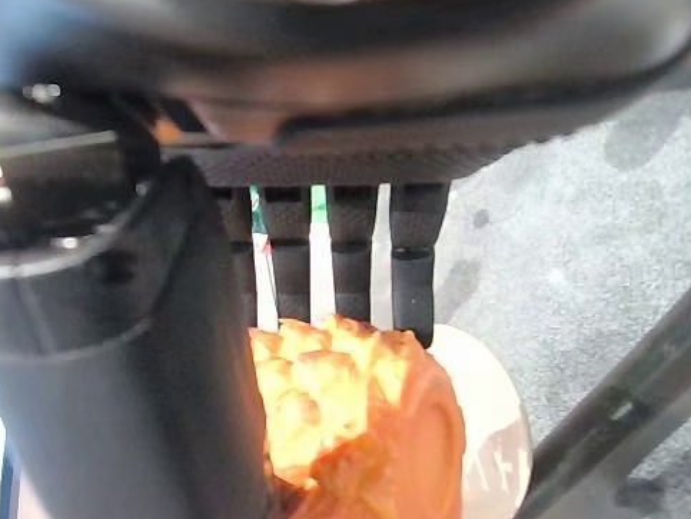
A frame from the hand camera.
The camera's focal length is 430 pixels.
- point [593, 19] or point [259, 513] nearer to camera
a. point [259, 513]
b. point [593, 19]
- b.
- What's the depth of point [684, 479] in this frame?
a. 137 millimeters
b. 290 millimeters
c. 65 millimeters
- b.
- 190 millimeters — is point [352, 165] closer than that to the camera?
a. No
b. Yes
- b.
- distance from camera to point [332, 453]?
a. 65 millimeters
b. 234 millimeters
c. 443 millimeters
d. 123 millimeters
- d.
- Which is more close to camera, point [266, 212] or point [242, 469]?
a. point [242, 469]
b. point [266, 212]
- a.
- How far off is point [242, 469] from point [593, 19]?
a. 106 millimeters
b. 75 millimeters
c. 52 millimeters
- b.
